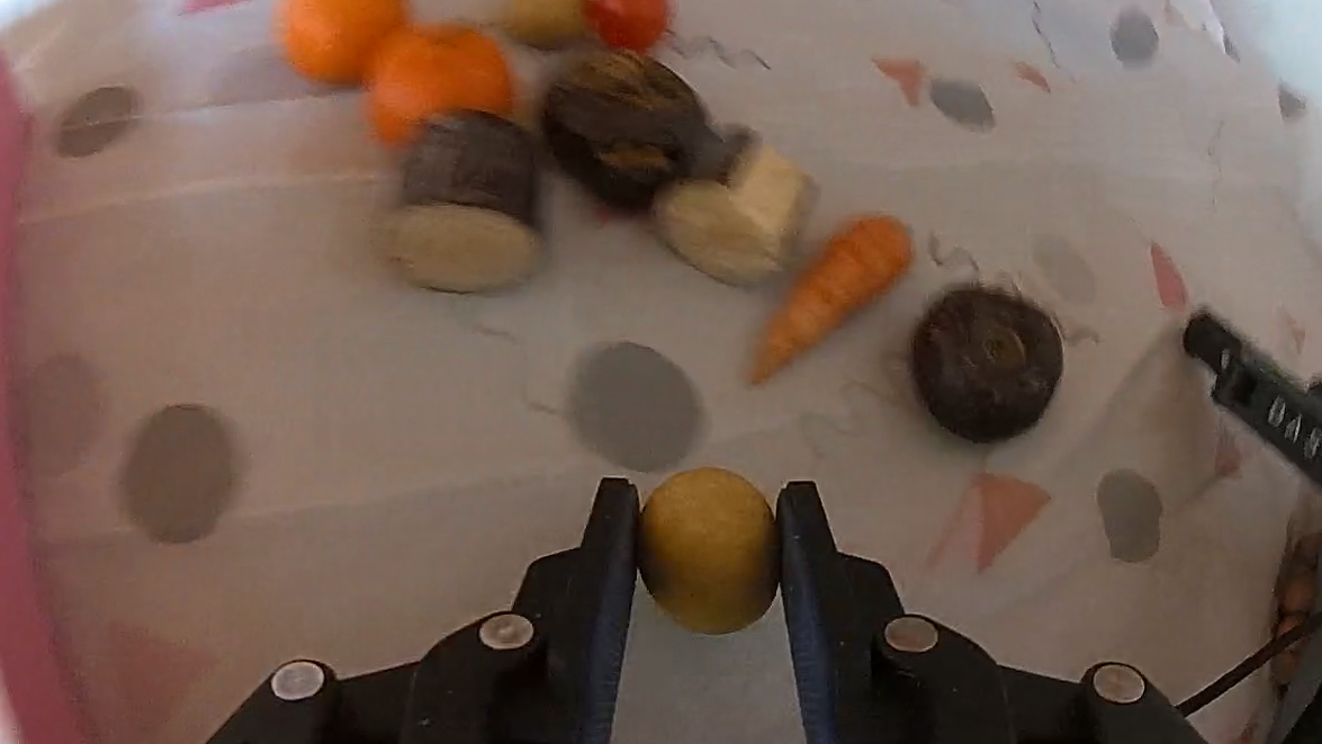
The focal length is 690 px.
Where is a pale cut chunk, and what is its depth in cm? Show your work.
Location: (739, 223)
Edges: (681, 258), (809, 180)
Size in the image = √((809 − 681)² + (258 − 180)²) = 150 px
Actual size ≈ 3.8 cm
Distance from the camera = focal length × actual size / size in the image = 690 × 3.8 / 150 = 17.5 cm
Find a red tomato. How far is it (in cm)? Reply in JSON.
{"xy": [627, 9], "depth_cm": 20.0}
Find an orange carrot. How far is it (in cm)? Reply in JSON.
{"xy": [835, 288], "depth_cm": 17.0}
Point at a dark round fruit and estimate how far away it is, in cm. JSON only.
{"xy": [987, 359], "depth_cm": 16.1}
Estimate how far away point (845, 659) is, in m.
0.071
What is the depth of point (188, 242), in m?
0.136
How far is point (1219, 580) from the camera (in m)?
0.167
